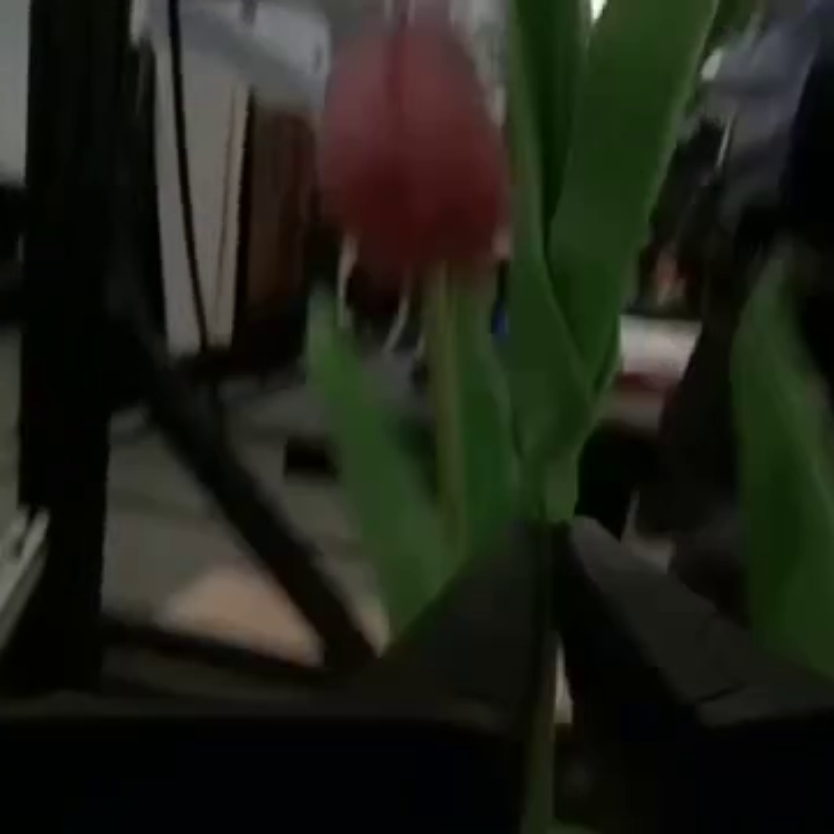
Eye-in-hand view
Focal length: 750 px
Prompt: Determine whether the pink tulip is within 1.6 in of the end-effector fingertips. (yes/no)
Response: no

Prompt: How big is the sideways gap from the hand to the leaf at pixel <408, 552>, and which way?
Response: Around 0.9 in left.

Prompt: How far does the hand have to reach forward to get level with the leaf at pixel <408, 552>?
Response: 0.4 in along the approach axis.

